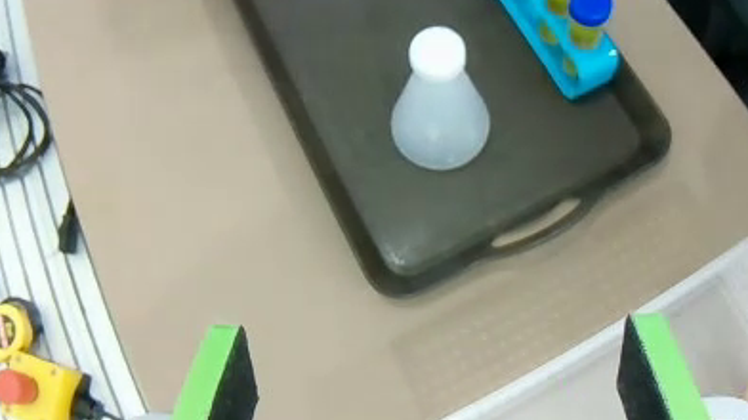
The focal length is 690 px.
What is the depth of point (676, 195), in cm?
57.8
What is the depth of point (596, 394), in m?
0.520
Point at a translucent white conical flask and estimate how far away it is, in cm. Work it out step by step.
Location: (439, 115)
Edges: (399, 98), (481, 98)
Span in the image = 481 − 399 = 82 px
Actual span ≈ 6.4 cm
Distance = focal length × actual span ÷ span in the image = 690 × 6.4 ÷ 82 = 53.9 cm
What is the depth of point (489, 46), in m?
0.633
